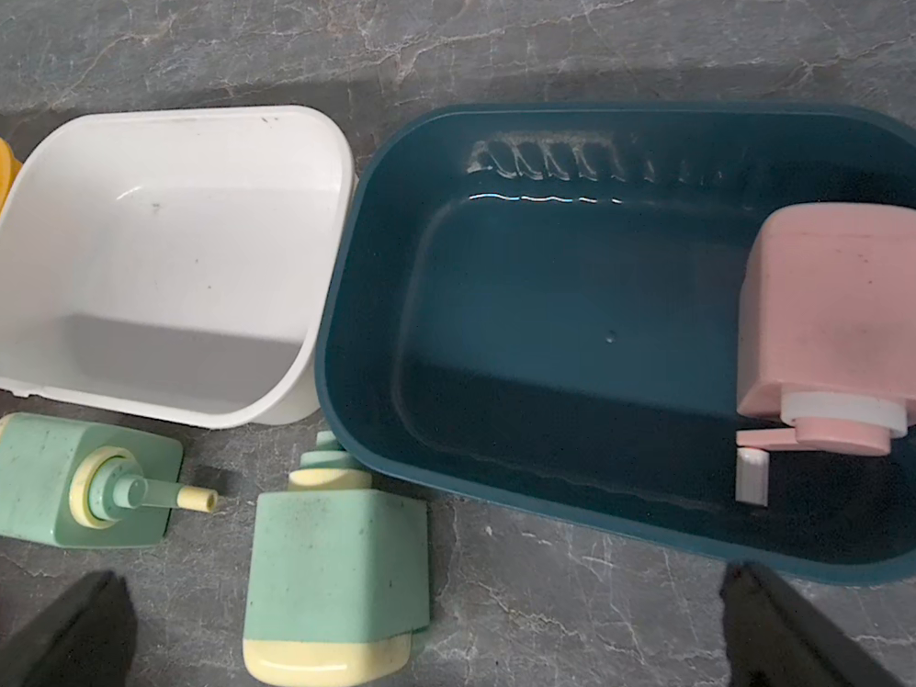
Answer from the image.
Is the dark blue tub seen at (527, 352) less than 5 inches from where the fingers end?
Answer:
Nope
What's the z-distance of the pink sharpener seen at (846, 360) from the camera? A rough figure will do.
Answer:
8 inches
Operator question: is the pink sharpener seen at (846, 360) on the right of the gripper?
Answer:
Yep
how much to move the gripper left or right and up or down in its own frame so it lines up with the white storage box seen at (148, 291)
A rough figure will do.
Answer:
7 inches to the left, then 4 inches down
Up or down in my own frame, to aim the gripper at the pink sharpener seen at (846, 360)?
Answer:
Down
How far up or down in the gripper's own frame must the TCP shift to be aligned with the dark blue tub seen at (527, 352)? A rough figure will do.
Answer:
4 inches down
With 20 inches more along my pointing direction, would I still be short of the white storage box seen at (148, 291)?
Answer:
Nope
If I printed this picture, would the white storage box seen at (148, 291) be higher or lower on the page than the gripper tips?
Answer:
Higher
